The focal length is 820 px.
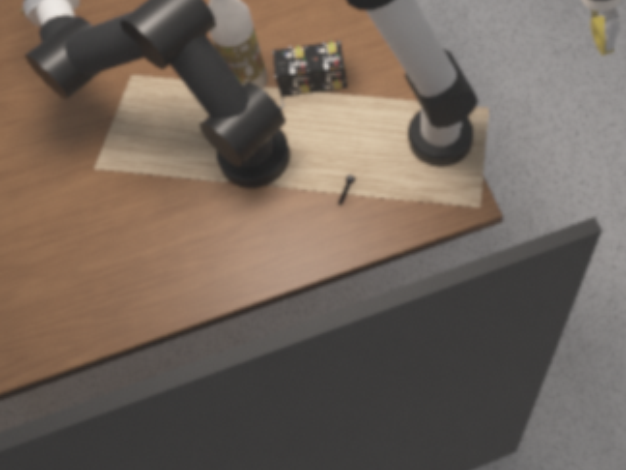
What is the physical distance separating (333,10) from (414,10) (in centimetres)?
57.0

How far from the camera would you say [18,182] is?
153.4 centimetres

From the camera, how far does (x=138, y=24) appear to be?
122.3 cm

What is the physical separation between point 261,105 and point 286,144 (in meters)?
0.123

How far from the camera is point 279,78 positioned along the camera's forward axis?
1488 millimetres

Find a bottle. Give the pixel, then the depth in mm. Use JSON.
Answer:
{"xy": [234, 29], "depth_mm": 1387}

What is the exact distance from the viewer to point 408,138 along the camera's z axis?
4.708ft

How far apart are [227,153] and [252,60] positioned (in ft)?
0.649

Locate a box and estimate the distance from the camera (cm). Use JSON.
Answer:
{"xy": [310, 68], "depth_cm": 147.8}

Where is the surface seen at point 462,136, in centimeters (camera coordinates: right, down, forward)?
(26.3, -17.4, 141.6)

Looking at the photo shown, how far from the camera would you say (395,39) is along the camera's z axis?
1118 mm

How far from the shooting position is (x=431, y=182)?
1.424m

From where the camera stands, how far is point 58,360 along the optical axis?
4.521 ft

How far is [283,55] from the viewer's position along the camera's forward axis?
1499 mm

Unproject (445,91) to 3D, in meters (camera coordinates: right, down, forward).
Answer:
(0.207, -0.225, 1.259)
